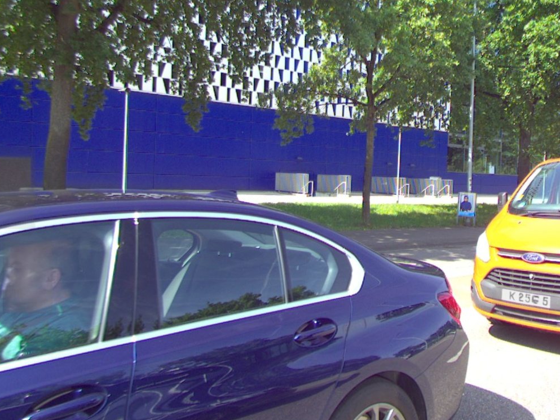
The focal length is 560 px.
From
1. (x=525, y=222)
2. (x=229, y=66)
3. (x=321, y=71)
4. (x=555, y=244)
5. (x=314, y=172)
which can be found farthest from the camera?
(x=314, y=172)

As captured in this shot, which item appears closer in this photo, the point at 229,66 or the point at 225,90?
the point at 229,66

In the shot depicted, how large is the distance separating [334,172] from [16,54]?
23.4 m

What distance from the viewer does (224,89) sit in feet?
102

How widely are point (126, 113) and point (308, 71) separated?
1184 cm

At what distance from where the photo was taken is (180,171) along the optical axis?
30.0 meters

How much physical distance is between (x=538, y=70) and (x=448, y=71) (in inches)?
213

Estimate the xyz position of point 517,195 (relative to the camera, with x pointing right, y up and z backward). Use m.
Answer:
(2.70, 0.16, -6.12)

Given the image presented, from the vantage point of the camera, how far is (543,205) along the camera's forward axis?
18.5ft

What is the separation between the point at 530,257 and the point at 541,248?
0.14 meters

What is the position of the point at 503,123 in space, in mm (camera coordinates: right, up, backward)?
(9345, 3485, -22496)

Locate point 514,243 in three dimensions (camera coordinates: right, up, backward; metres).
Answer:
(2.27, -0.31, -5.25)

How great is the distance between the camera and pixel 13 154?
25441 mm

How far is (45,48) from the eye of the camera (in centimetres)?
1341

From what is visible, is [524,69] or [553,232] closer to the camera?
[553,232]

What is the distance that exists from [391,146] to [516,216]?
34.1 metres

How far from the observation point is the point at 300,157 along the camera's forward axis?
34065 mm

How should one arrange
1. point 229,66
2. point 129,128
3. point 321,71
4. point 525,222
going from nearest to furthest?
1. point 525,222
2. point 229,66
3. point 321,71
4. point 129,128

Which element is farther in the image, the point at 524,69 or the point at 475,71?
the point at 524,69

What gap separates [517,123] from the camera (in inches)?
926

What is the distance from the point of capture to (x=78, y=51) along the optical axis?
12445 mm

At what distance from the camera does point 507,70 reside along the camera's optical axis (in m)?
23.5

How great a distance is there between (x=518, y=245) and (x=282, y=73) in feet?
96.2
